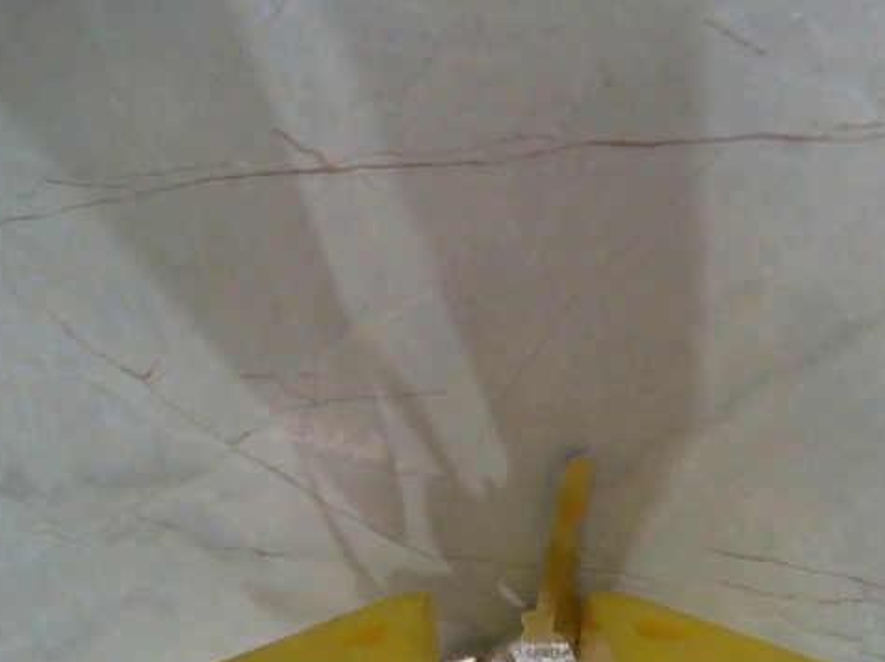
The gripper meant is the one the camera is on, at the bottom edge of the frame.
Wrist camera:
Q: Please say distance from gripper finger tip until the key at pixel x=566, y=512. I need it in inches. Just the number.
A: 0.7
